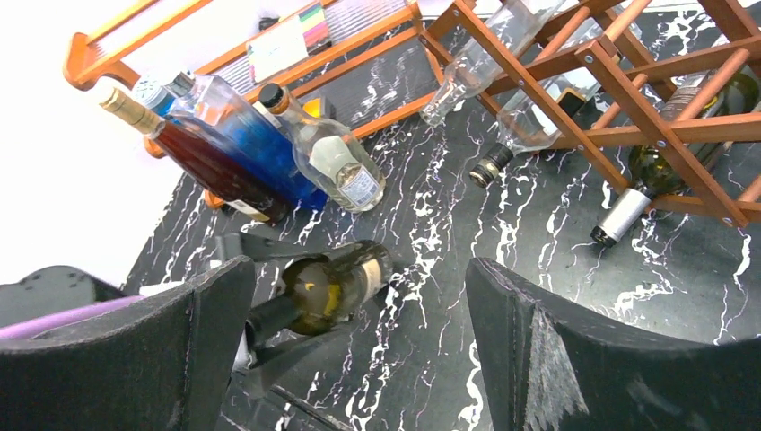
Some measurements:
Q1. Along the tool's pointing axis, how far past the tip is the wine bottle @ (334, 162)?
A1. I'd say 31.2 cm.

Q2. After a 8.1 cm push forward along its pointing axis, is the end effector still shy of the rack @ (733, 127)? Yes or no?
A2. Yes.

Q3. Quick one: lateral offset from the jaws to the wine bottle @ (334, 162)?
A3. My estimate is 5.1 cm left.

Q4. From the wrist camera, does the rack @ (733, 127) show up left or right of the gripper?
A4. Right, that's it.

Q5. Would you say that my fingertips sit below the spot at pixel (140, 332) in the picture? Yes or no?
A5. No.

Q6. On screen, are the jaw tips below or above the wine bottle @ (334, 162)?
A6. In the photo, the jaw tips are below the wine bottle @ (334, 162).

